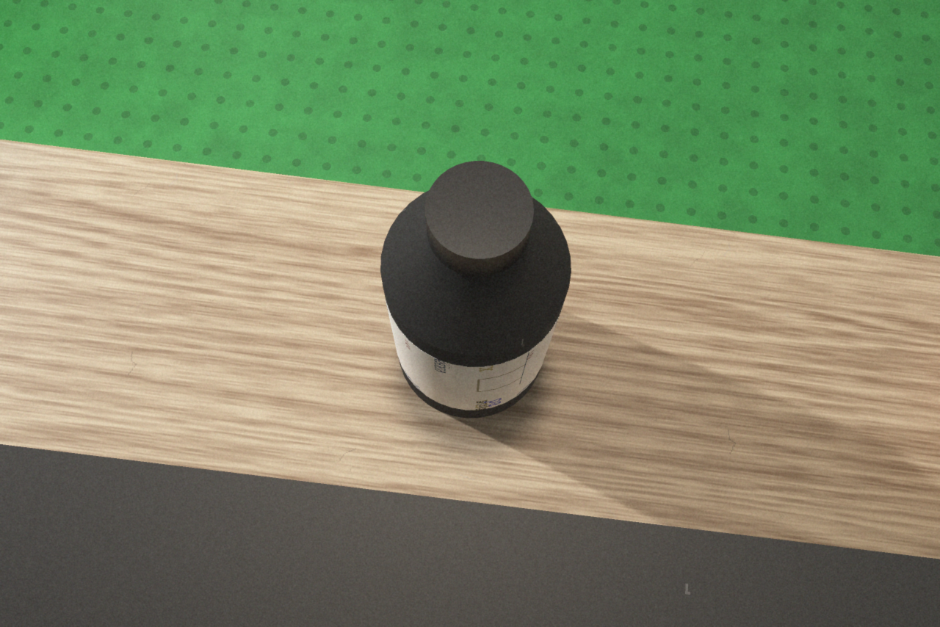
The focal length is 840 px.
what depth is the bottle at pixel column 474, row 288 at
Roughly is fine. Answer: 10 inches
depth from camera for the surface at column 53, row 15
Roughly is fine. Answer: 51 inches
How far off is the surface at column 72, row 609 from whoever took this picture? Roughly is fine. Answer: 5 inches
